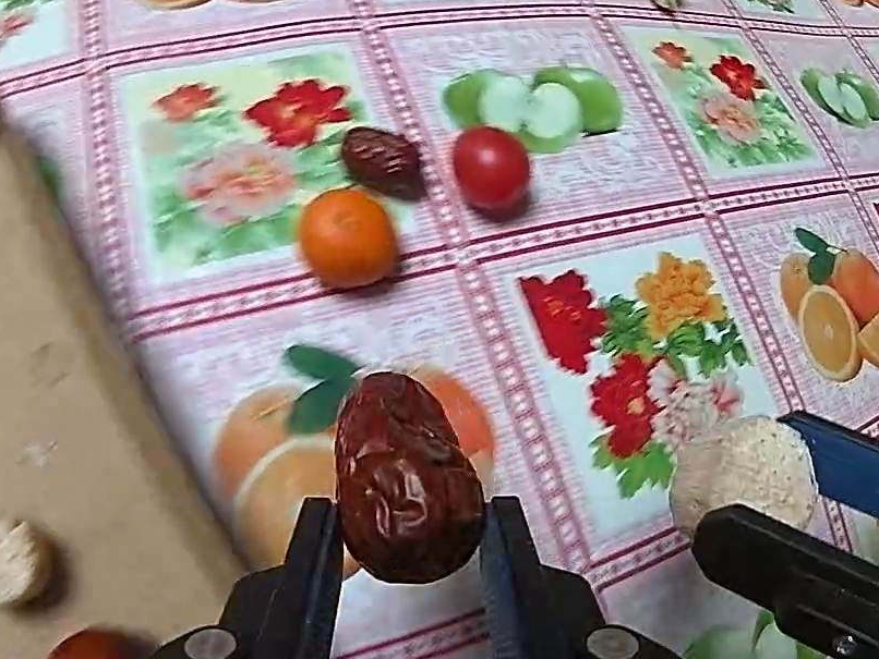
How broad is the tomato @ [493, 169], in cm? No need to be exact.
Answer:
approx. 3 cm
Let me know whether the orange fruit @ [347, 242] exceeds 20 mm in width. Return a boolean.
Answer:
true
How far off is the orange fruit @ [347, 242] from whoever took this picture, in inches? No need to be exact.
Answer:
approx. 8 in
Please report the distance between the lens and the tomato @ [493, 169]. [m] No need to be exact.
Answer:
approx. 0.24 m
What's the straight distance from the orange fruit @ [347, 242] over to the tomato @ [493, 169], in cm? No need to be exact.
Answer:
approx. 6 cm
